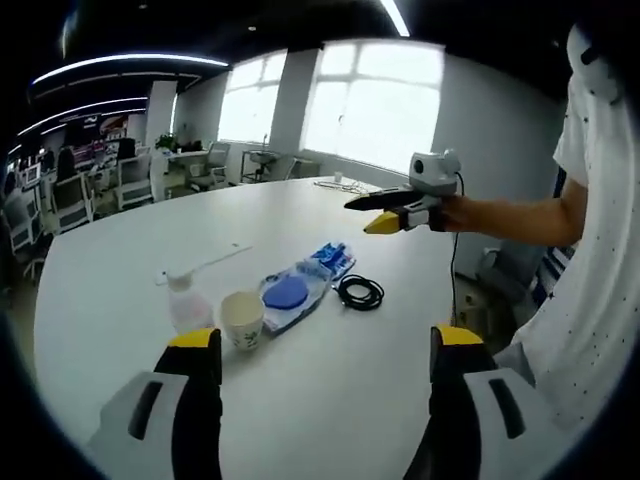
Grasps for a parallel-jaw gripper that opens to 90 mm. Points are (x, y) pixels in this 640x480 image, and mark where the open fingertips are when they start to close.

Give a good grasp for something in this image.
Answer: [[215, 321], [270, 317]]

